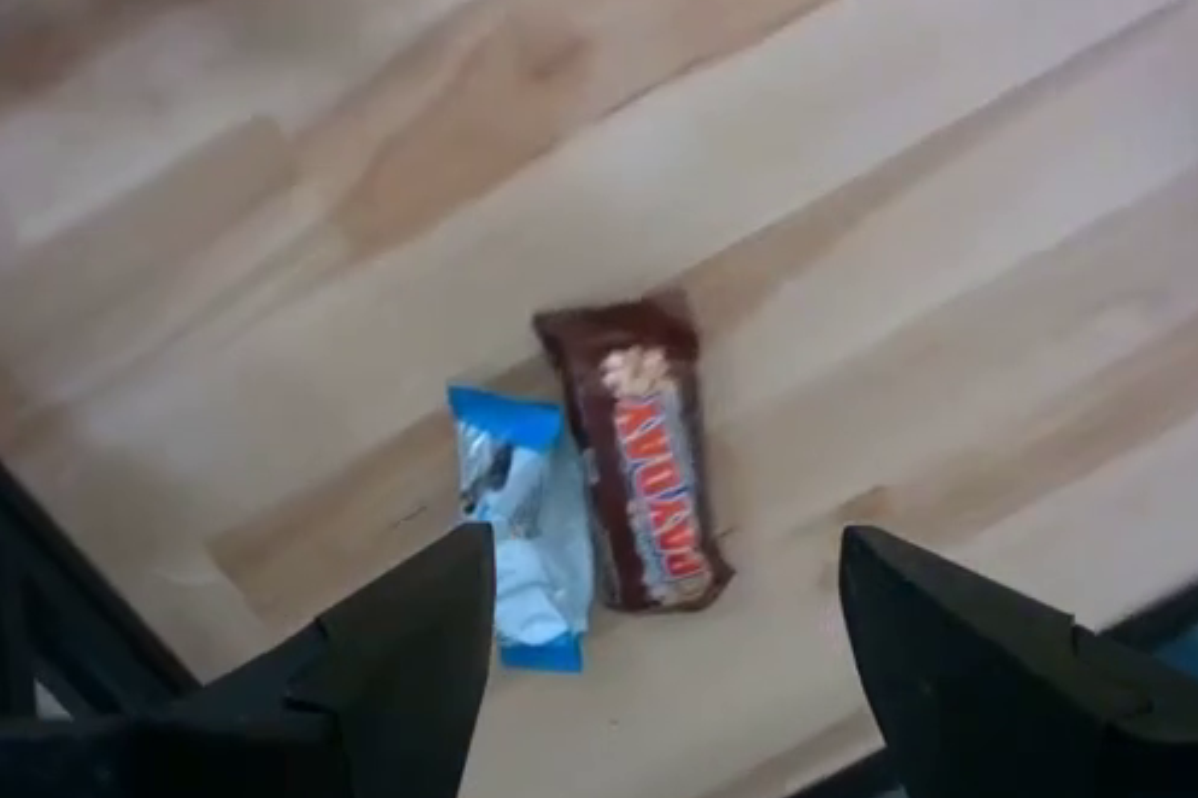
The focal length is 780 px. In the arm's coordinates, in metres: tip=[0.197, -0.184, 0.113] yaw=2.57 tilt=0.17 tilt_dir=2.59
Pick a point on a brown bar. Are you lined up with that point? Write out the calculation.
Brown bar: pixel (637, 452)
Where the gripper would land: (569, 359)
Offset right in the image ≈ 0.017 m
Offset up in the image ≈ -0.025 m
Image right, in the arm's axes = (cos(yaw), sin(yaw)) = (cos(2.57), sin(2.57)) = (-0.841, 0.541)
Image up, in the arm's axes = (-sin(yaw), cos(yaw)) = (-0.541, -0.841)
Move = offset right * image right + offset up * image up = 0.017 * (-0.841, 0.541) + (-0.025) * (-0.541, -0.841) = (-0.001, 0.030) m
New position = tip + move = (0.197, -0.184) + (-0.001, 0.030) = (0.196, -0.154) m
Length of the move = sqrt((-0.001)^2 + 0.030^2) = 0.030 m
Lined up (within 0.02 m)? 0.030 >= 0.02, so no
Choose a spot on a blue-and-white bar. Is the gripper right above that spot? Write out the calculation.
Blue-and-white bar: pixel (521, 524)
Where the gripper would land: (569, 359)
Offset right in the image ≈ -0.015 m
Offset up in the image ≈ -0.044 m
Image right, in the arm's axes = (cos(yaw), sin(yaw)) = (cos(2.57), sin(2.57)) = (-0.841, 0.541)
Image up, in the arm's axes = (-sin(yaw), cos(yaw)) = (-0.541, -0.841)
Move = offset right * image right + offset up * image up = -0.015 * (-0.841, 0.541) + (-0.044) * (-0.541, -0.841) = (0.036, 0.029) m
New position = tip + move = (0.197, -0.184) + (0.036, 0.029) = (0.233, -0.155) m
Length of the move = sqrt(0.036^2 + 0.029^2) = 0.046 m
Lined up (within 0.02 m)? 0.046 >= 0.02, so no
